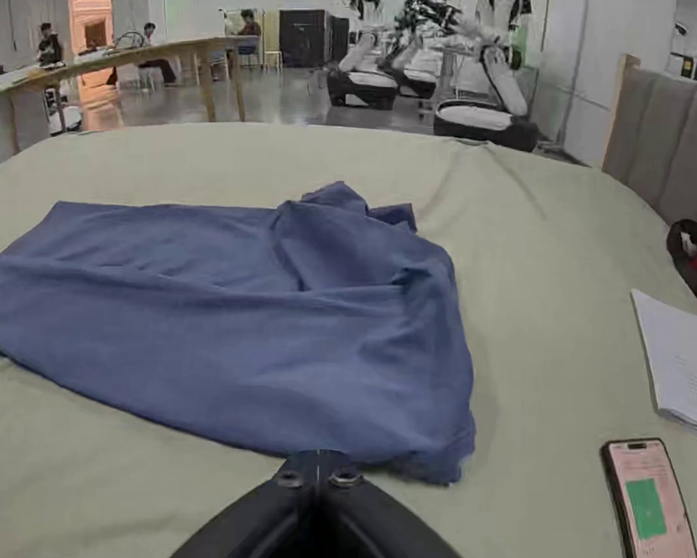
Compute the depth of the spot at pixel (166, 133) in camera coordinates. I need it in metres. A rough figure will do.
0.94 metres
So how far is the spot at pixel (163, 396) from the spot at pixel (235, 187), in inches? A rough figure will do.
17 inches
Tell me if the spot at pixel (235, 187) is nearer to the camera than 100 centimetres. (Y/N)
Y
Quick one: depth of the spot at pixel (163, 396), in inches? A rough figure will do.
10 inches
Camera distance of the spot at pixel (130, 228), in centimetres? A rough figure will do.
46 centimetres
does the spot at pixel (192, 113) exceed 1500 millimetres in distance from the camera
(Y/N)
Y
